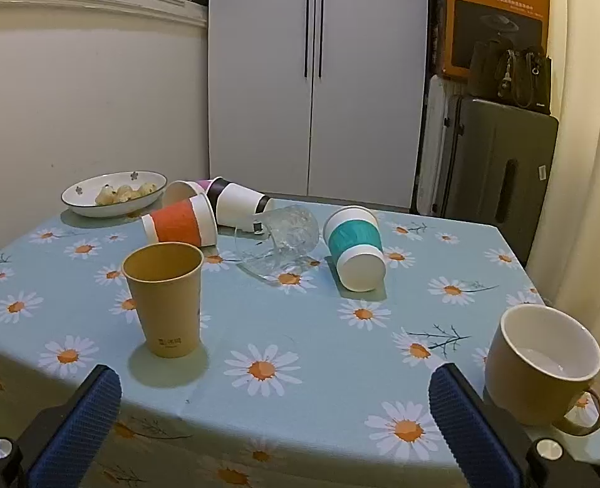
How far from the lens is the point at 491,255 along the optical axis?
550 millimetres

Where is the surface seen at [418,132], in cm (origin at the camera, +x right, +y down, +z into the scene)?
(54.9, -51.5, 167.2)

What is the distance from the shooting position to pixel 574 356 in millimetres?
264

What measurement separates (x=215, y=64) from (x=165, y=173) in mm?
612

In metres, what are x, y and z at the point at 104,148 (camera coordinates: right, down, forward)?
(-0.631, -0.318, 1.113)

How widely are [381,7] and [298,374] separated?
1.676 meters

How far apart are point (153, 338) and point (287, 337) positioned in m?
0.126

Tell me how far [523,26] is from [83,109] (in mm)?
1579

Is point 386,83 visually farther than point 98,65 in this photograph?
Yes

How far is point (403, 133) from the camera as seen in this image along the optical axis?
5.539 ft

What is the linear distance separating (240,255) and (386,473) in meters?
0.343

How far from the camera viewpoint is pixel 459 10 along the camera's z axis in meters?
1.171

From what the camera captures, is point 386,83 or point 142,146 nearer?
point 142,146

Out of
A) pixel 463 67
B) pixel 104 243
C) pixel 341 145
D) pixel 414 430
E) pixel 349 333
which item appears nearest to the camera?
pixel 414 430

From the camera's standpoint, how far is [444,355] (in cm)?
34.5

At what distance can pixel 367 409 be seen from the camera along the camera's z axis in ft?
0.932

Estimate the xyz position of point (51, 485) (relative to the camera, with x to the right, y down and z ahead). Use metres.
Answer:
(-0.051, 0.050, 0.056)

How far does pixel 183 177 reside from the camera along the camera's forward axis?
5.661 feet

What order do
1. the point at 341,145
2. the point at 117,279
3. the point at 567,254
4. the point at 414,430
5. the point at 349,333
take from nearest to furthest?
1. the point at 414,430
2. the point at 349,333
3. the point at 117,279
4. the point at 567,254
5. the point at 341,145

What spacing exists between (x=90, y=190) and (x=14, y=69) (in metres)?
0.413

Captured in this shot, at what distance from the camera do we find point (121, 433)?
0.290 m

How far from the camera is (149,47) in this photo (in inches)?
48.74
